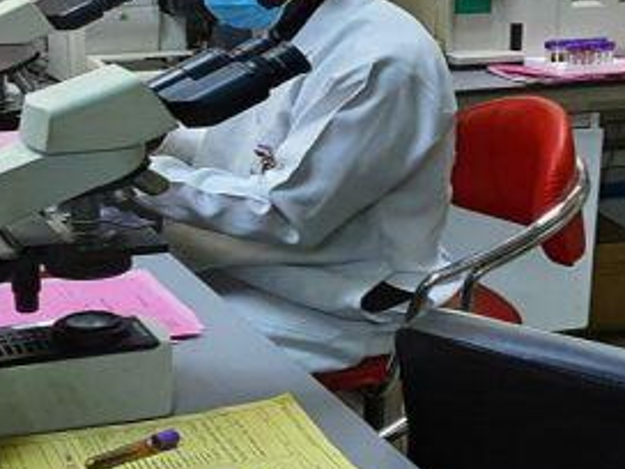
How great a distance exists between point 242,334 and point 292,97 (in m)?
0.56

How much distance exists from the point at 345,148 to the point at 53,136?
753 millimetres

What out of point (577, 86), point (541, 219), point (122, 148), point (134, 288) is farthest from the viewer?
point (577, 86)

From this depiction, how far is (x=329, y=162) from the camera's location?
5.57 feet

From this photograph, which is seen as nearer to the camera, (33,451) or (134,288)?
(33,451)

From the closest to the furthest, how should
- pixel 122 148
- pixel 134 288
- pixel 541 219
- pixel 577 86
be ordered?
1. pixel 122 148
2. pixel 134 288
3. pixel 541 219
4. pixel 577 86

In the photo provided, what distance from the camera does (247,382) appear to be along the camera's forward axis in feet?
4.11

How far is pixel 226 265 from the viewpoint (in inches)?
72.3

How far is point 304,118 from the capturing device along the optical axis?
176 cm

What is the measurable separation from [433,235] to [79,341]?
0.85 metres

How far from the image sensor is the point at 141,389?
1.16 meters

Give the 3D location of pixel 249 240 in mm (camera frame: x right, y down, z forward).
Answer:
(-98, 8, 1811)

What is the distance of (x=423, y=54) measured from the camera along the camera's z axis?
5.75ft

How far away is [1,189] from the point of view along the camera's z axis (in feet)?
3.31

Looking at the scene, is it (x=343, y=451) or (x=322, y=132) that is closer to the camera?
(x=343, y=451)

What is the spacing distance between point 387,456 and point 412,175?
2.46 ft

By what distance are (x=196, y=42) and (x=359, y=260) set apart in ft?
3.30

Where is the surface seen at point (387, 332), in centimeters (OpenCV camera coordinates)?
(11, 15, 182)

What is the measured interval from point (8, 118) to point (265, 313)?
27.4 inches

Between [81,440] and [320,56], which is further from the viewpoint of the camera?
[320,56]

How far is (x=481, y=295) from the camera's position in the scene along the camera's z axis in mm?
2056

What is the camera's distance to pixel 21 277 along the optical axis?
3.82ft

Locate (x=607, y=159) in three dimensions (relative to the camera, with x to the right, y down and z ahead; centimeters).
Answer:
(91, -23, 366)
